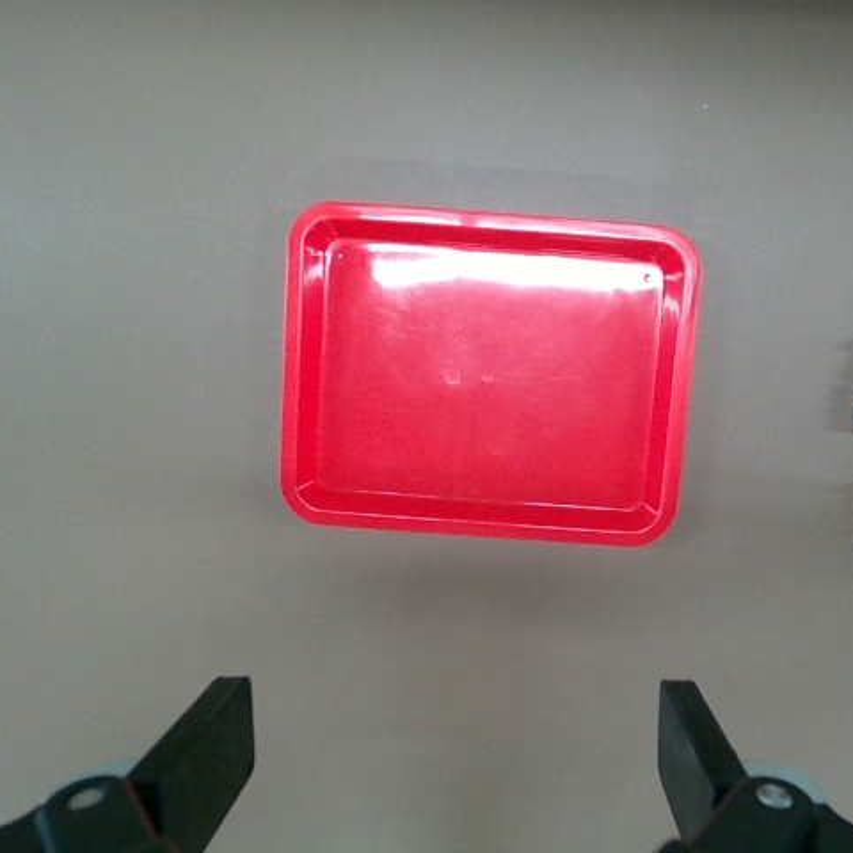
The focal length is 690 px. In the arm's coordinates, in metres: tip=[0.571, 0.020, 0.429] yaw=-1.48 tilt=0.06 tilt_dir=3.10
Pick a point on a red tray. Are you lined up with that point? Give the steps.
Red tray: pixel (489, 365)
Spot straight below the gripper: (494, 430)
Error right in the image ≈ -0.003 m
Error up in the image ≈ 0.056 m
Image right, in the arm's axes = (cos(yaw), sin(yaw)) = (cos(-1.48), sin(-1.48)) = (0.091, -0.996)
Image up, in the arm's axes = (-sin(yaw), cos(yaw)) = (0.996, 0.091)
Move = error right * image right + error up * image up = -0.003 * (0.091, -0.996) + 0.056 * (0.996, 0.091) = (0.056, 0.008) m
Target = tip + move = (0.571, 0.020) + (0.056, 0.008) = (0.627, 0.028) m
Distance to move = sqrt(0.056^2 + 0.008^2) = 0.057 m
Lined up (within 0.02 m)? 0.057 >= 0.02, so no
